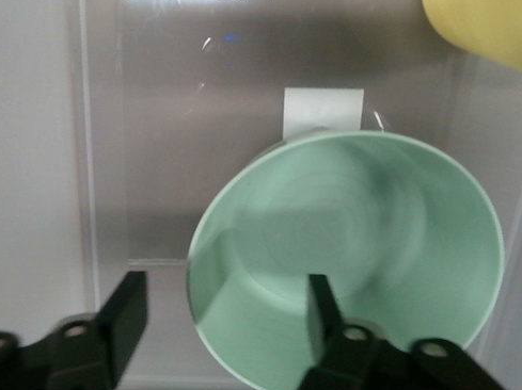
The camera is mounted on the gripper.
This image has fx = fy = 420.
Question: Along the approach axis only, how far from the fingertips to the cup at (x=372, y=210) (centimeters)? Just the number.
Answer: 3.9

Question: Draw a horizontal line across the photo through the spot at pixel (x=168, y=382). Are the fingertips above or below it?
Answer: above

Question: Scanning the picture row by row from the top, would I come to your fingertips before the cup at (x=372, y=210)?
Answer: no

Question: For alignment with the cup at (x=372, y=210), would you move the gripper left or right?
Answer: right

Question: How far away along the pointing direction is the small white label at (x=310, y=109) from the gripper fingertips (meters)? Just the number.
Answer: 0.028

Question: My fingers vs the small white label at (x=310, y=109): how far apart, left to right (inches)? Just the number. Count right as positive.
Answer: 1.4

